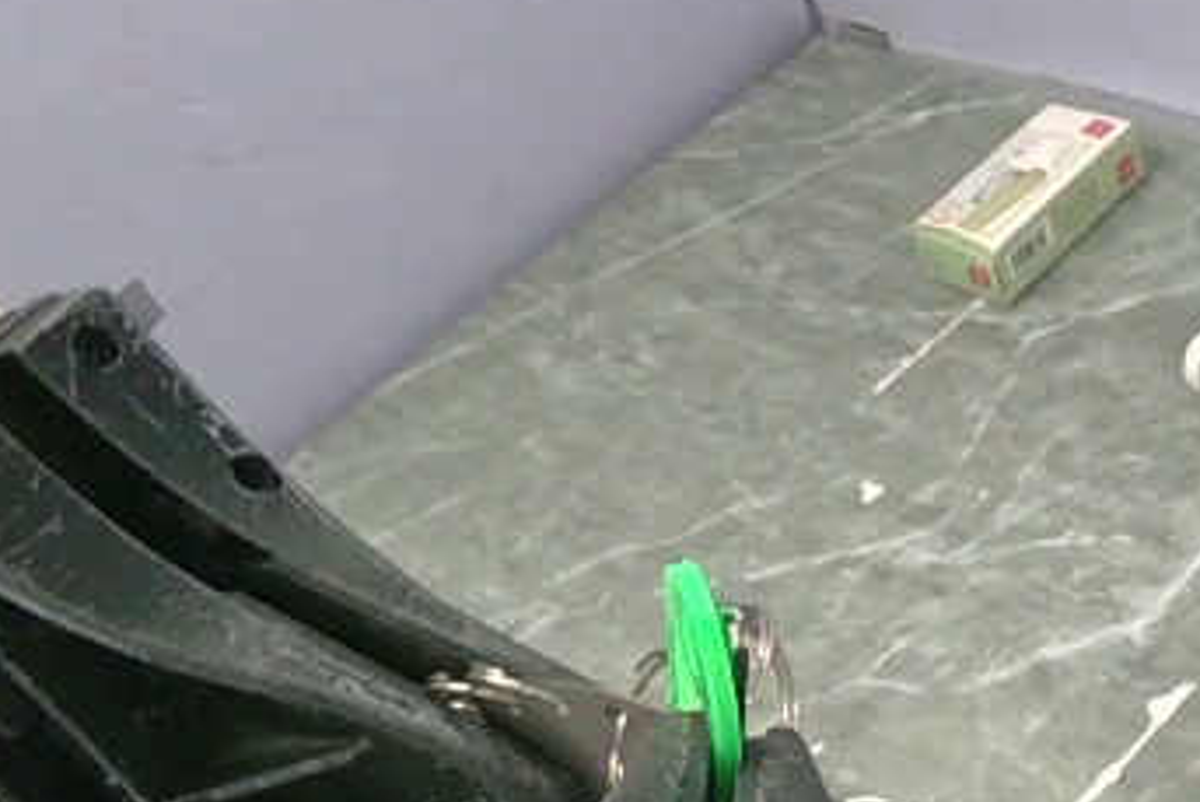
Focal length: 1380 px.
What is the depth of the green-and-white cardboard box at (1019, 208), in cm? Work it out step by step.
True span ≈ 11.8 cm
Edges: (946, 280), (1114, 118)
Apparent span = √((1114 - 946)² + (280 - 118)²) = 233 px
Depth = focal length × true span / apparent span = 1380 × 11.8 / 233 = 69.9 cm
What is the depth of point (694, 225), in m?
0.809
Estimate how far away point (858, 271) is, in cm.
73.3
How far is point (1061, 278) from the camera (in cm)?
68.1
